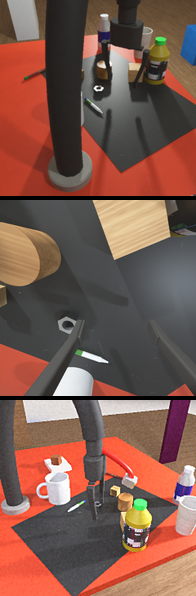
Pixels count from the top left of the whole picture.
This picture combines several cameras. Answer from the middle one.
Check whether the distance from the camera to the nut @ (x=65, y=324) is below 30 cm. Answer yes or no.
Yes
How much depth separates the cylinder @ (x=17, y=253) from pixel (x=104, y=256), in centimeters?
3.4
At what distance from the camera does pixel (x=127, y=381) appear, in centimeters?
22.1
